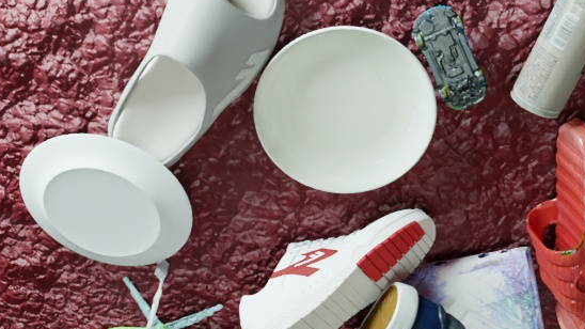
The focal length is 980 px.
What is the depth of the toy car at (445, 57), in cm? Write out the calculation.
Edges: (428, 9), (471, 106)
Actual span ≈ 10.3 cm
Span in the image = sqrt((471 - 428)^2 + (106 - 9)^2) = 106 px
Distance = focal length * actual span / span in the image = 980 * 10.3 / 106 = 95.2 cm
